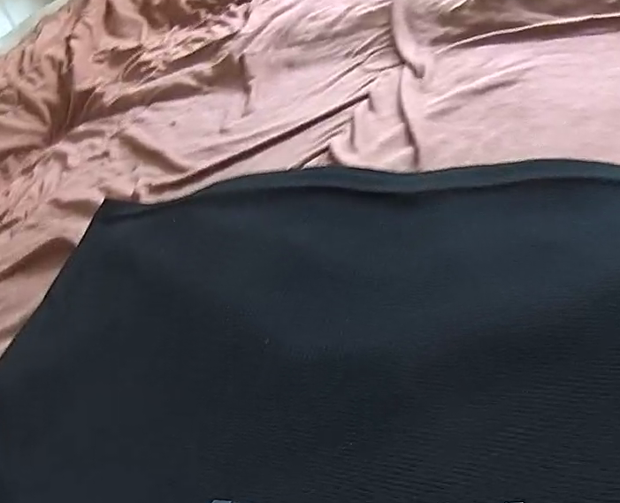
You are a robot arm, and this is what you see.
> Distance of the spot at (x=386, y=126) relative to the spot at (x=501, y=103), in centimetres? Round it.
10
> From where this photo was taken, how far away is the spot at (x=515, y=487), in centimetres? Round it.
21
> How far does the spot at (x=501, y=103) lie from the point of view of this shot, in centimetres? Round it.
47
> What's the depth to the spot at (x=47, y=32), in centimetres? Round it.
101
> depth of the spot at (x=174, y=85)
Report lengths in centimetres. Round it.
78
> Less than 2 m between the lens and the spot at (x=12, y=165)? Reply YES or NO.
YES
